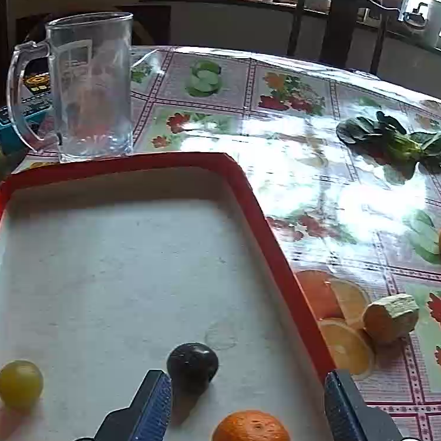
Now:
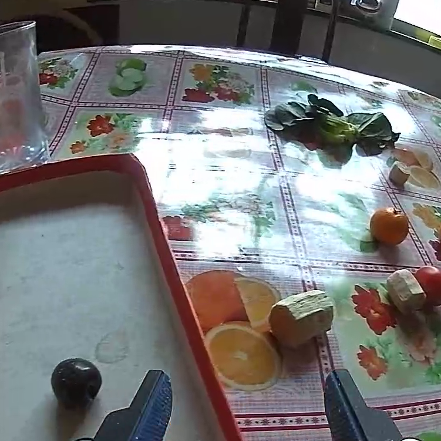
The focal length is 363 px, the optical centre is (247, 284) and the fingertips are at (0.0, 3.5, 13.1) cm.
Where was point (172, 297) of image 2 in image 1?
[280, 291]
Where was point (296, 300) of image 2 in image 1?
[390, 301]
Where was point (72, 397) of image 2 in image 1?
[192, 380]
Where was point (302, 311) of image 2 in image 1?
[396, 311]
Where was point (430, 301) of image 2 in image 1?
out of view
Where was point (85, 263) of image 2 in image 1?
[184, 254]
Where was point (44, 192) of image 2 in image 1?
[131, 182]
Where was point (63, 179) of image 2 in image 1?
[152, 171]
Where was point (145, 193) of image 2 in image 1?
[244, 192]
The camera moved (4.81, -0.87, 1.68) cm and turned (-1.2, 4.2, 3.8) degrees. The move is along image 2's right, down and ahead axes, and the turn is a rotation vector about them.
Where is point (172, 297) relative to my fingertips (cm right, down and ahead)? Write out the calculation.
In image 1: (280, 291)
Lens distortion: small
Corrected for the turn = (280, 291) rotated by (1.2, -4.2, -3.8) degrees = (253, 282)
Shift in x = 253 − 172 = 81 px
Pixels from centre = 253 − 247 = 6 px
Depth = (focal length × move right − pixels from centre × move ahead) ÷ shift = (363 × 4.81 − 6 × 1.68) ÷ 81 = (1746.03 − 10.08) ÷ 81 = 1735.95 ÷ 81 = 21.4 cm
Right of the camera = (x − centre x) × depth ÷ focal length = (172 − 247) × 21.4 ÷ 363 = -4.4 cm
Down from the camera = (y − centre y) × depth ÷ focal length = (297 − 284) × 21.4 ÷ 363 = 0.8 cm
From the fingertips = (right, down, depth) − fingertips = (-4.4, 0.8, 21.4) − (0.0, 3.5, 13.1) = (-4.4, -2.7, 8.3) cm
If I closed now, would that point be between the fingertips? no
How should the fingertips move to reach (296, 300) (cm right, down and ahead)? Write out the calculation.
In image 1: (390, 301)
Lens distortion: too large to triangulate
Depth ≈ 21.3 cm
Right of the camera = (x − centre x) × depth ÷ focal length = (296 − 247) × 21.3 ÷ 363 = 2.9 cm
Down from the camera = (y − centre y) × depth ÷ focal length = (300 − 284) × 21.3 ÷ 363 = 0.9 cm
From the fingertips = (right, down, depth) − fingertips = (2.9, 0.9, 21.3) − (0.0, 3.5, 13.1) = (2.9, -2.6, 8.2) cm
If I closed now, would that point be between the fingertips? no
